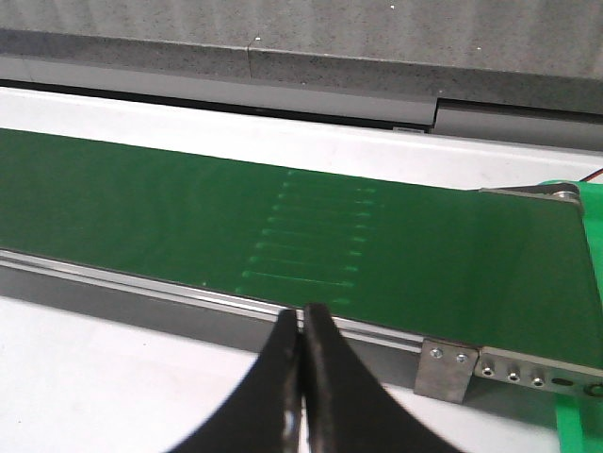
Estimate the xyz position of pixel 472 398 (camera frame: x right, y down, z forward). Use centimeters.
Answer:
(12.6, 13.3, 33.9)

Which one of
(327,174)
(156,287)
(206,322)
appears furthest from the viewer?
(327,174)

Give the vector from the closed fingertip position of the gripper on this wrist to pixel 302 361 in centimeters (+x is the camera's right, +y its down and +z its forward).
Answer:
(-0.2, -0.4, -2.6)

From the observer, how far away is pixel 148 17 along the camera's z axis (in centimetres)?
63.8

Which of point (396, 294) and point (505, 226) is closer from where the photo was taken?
point (396, 294)

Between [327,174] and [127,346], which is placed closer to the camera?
[127,346]

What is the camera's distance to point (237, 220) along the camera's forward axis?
0.38m

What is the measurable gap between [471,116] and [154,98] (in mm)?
426

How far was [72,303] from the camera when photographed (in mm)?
409

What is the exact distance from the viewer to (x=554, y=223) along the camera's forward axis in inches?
14.31

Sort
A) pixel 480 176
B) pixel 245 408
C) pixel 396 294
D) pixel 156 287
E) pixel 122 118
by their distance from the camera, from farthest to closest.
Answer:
pixel 122 118, pixel 480 176, pixel 156 287, pixel 396 294, pixel 245 408

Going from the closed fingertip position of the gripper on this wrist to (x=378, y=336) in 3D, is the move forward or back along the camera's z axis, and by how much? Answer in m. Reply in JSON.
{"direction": "forward", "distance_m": 0.191}

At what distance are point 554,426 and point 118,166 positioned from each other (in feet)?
1.35

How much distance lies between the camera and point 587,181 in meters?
0.49

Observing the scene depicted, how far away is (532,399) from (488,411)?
0.03 m

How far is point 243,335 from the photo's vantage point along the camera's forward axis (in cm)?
36.2

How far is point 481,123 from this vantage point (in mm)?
555

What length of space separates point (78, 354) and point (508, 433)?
0.33 meters

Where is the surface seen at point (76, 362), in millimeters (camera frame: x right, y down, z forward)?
(-177, 117, 373)

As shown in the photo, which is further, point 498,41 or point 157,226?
point 498,41

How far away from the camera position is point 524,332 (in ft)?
0.97

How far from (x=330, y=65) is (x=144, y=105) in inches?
11.07

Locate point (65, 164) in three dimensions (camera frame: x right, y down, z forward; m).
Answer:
(-0.222, -0.048, 0.446)

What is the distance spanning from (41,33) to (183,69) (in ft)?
0.66

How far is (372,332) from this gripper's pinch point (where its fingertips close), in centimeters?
20.1

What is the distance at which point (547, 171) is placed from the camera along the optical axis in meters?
0.52

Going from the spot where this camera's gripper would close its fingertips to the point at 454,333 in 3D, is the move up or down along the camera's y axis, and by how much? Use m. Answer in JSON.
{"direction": "down", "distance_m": 0.043}
